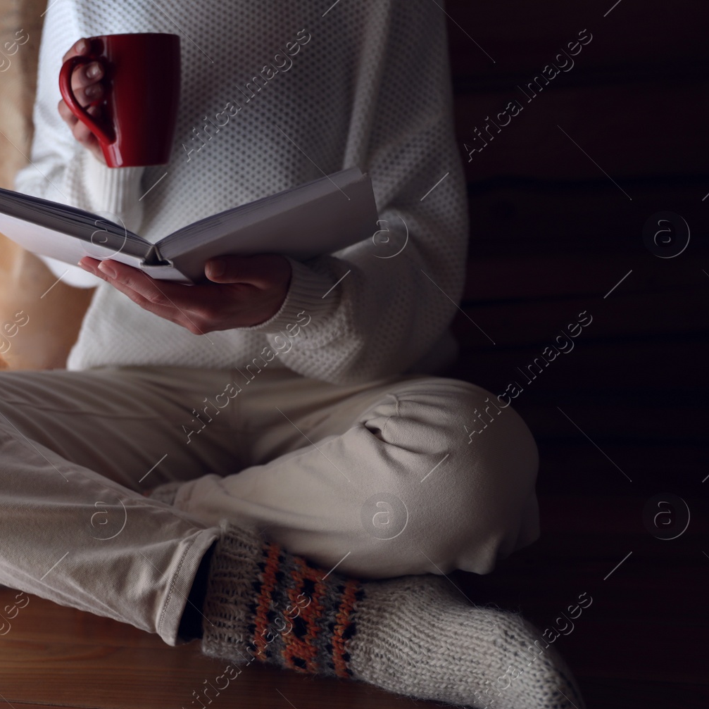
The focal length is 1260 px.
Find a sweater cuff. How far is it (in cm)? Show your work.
Pixel: (303, 300)
Edge pixels: (260, 332), (329, 278)
Apparent span = sqrt((329 - 260)^2 + (332 - 278)^2) = 88 px
Actual span: about 6.5 cm
Depth = focal length * actual span / apparent span = 1260 * 6.5 / 88 = 93.1 cm
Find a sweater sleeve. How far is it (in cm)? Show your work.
Pixel: (412, 233)
Edge pixels: (350, 382), (438, 13)
Apparent span = sqrt((438 - 350)^2 + (382 - 13)^2) = 379 px
Actual span: about 31.5 cm
Depth = focal length * actual span / apparent span = 1260 * 31.5 / 379 = 104.7 cm
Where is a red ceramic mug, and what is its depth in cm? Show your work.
Pixel: (131, 96)
Edge pixels: (128, 34), (136, 165)
Apparent span = sqrt((136 - 128)^2 + (165 - 34)^2) = 131 px
Actual span: about 10.0 cm
Depth = focal length * actual span / apparent span = 1260 * 10.0 / 131 = 96.2 cm
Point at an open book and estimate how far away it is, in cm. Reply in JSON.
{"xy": [198, 241], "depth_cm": 79.8}
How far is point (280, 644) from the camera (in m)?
0.913
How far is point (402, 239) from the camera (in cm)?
103.3
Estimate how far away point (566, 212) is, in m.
1.277
